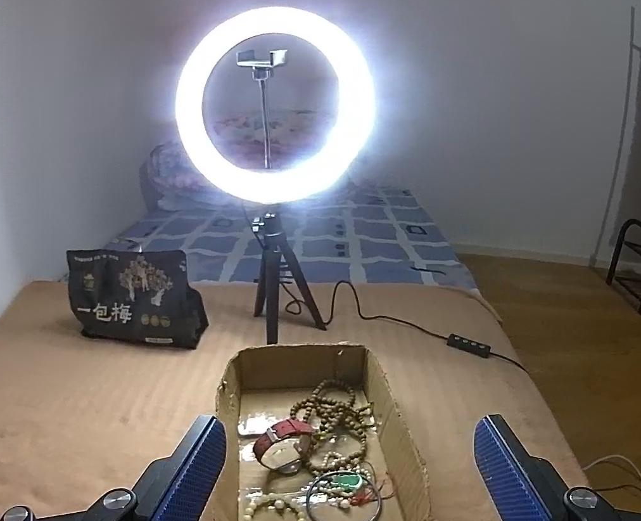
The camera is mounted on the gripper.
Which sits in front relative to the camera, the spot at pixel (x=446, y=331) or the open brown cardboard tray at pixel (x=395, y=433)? open brown cardboard tray at pixel (x=395, y=433)
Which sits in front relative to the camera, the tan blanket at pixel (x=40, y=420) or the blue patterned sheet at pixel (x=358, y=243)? tan blanket
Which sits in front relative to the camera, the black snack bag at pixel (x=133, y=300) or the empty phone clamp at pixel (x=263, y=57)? empty phone clamp
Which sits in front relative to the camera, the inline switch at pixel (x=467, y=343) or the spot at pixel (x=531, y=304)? inline switch at pixel (x=467, y=343)
